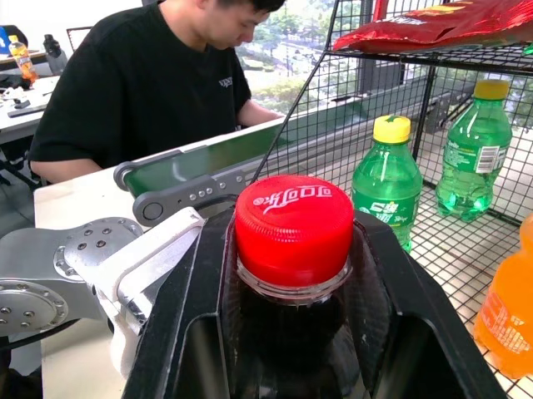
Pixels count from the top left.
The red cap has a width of one inch.
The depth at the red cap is three inches.
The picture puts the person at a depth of twenty-seven inches.
